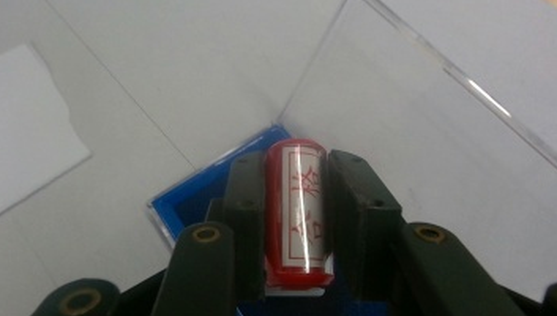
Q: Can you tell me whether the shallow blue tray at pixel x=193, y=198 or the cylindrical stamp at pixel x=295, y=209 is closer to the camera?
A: the cylindrical stamp
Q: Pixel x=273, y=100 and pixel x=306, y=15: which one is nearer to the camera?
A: pixel x=273, y=100
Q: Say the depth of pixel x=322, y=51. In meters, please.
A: 0.246m
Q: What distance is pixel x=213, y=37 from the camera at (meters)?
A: 0.243m
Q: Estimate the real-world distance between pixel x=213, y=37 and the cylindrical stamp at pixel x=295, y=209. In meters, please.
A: 0.191m
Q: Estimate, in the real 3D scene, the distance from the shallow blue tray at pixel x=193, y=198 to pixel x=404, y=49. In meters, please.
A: 0.184m
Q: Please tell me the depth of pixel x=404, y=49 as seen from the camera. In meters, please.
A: 0.251m
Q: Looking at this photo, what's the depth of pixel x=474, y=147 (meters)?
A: 0.220m
